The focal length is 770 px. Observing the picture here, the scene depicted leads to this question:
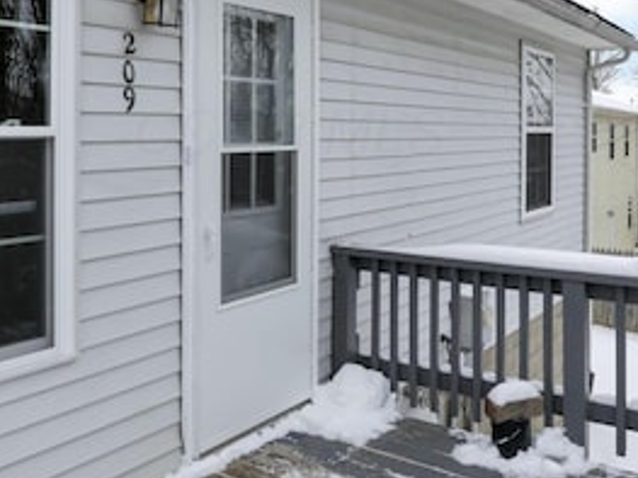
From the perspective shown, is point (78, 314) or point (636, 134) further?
point (636, 134)

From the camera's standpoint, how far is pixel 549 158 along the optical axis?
26.3 ft

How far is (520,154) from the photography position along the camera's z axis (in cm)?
719

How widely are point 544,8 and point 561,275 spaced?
3.10m

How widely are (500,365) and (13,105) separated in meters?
2.53

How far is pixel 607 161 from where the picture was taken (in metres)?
15.1

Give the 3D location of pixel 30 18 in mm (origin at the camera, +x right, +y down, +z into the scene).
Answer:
(-1011, -774, 2566)

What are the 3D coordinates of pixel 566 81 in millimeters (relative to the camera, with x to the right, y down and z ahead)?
(2727, -1768, 8425)

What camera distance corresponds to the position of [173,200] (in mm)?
3274

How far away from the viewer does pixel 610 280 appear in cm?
352

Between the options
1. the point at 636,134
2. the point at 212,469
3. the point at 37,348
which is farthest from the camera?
the point at 636,134

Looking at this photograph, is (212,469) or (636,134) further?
(636,134)

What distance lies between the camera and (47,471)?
113 inches

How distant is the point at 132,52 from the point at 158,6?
0.21 meters

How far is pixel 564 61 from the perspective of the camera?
8.31 meters

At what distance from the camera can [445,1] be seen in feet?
17.7

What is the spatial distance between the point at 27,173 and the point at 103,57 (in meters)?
0.54

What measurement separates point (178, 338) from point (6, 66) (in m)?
1.40

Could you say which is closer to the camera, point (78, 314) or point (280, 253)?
point (78, 314)

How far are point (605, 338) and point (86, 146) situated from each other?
24.3 feet

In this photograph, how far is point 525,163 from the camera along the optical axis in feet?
24.1

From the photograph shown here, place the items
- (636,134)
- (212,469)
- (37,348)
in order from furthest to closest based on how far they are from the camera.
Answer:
1. (636,134)
2. (212,469)
3. (37,348)

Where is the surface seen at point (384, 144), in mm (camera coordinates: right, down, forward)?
(415, -620, 4885)
